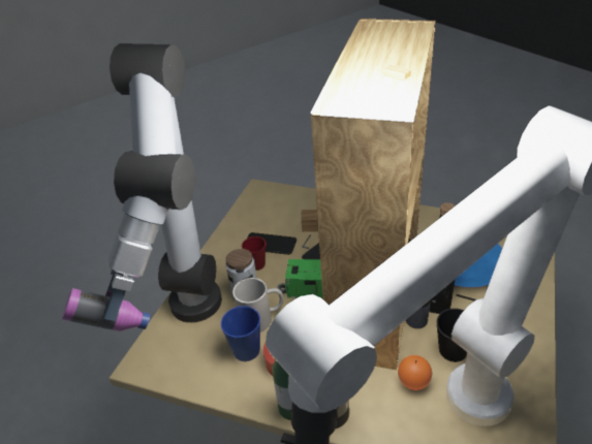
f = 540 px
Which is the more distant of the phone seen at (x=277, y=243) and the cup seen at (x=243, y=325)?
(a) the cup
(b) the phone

(b) the phone

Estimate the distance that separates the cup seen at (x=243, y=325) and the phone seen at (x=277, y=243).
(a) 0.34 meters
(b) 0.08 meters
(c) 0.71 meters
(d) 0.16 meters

(a) 0.34 meters

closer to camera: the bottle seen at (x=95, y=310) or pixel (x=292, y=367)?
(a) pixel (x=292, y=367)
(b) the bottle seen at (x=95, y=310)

(a) pixel (x=292, y=367)

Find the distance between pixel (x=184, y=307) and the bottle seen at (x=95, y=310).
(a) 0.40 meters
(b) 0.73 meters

(a) 0.40 meters

